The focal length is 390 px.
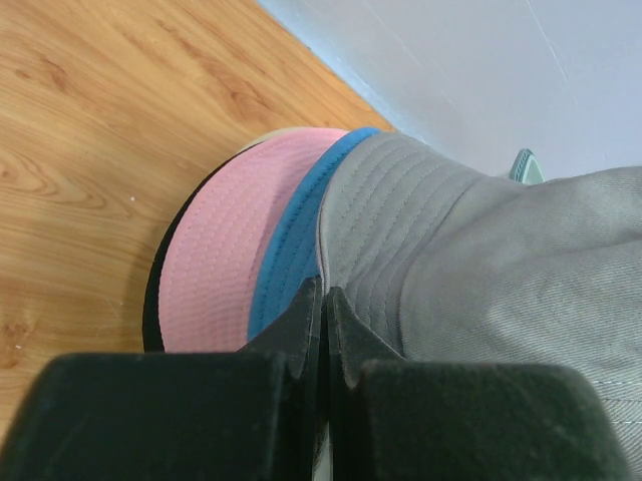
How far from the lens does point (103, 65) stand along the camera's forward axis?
0.300 meters

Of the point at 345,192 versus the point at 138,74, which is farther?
the point at 138,74

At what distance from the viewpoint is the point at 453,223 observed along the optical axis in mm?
159

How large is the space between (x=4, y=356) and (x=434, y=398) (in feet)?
0.859

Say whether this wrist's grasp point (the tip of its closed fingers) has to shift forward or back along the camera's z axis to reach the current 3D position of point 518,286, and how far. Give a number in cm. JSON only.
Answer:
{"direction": "back", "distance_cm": 2.1}

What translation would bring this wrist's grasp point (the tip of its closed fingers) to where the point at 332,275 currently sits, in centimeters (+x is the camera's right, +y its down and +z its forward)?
(0.3, -0.7, 0.0)

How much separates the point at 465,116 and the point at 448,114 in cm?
2.9

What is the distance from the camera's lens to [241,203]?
18.8 centimetres

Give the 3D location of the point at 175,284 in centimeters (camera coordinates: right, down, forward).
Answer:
(-6.9, 1.8, 17.7)

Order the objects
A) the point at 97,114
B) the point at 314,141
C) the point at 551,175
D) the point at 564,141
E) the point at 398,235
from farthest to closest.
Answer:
the point at 551,175
the point at 564,141
the point at 97,114
the point at 314,141
the point at 398,235

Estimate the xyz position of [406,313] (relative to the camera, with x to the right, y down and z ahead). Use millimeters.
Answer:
(28, 24, 139)

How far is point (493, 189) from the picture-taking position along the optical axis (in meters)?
0.166

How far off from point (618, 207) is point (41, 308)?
0.957 feet

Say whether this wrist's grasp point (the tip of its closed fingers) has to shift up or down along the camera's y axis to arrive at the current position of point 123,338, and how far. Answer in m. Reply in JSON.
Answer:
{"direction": "down", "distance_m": 0.044}

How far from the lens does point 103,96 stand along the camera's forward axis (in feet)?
0.962

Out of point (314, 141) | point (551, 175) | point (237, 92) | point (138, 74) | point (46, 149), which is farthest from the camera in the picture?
point (551, 175)

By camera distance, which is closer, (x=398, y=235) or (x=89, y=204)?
(x=398, y=235)

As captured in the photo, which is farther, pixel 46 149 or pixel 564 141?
pixel 564 141

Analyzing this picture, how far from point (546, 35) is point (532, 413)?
0.631 meters

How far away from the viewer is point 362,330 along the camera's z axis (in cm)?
9.8

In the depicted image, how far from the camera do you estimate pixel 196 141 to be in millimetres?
345

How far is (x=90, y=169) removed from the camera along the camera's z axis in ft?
0.891

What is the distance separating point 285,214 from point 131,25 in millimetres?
273

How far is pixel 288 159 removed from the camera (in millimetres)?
200

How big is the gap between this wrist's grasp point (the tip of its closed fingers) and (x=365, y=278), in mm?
17

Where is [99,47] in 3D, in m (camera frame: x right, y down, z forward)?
(-0.178, -0.154, 0.302)

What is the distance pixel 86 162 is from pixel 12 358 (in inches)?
5.24
